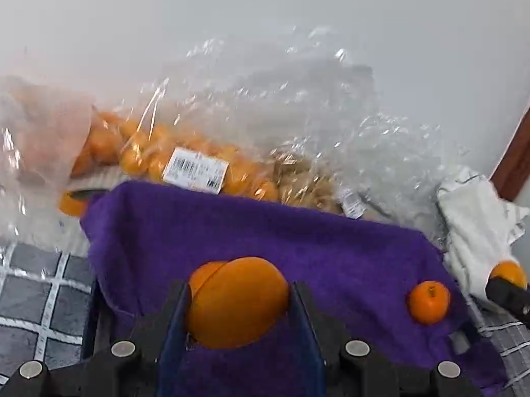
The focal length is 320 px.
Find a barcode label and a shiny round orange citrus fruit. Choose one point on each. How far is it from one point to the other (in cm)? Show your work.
Barcode label: pixel (194, 171), depth ≈ 30.8 cm
Shiny round orange citrus fruit: pixel (427, 303), depth ≈ 24.3 cm
Difference in the image plane ≈ 25.1 cm
Depth difference = 30.8 - 24.3 = 6.5 cm
Straight-line distance = √(difference in the image plane² + depth difference²) = √(25.1² + 6.5²) = 25.9 cm
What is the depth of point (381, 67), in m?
0.377
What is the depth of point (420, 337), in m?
0.241
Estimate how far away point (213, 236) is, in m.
0.262
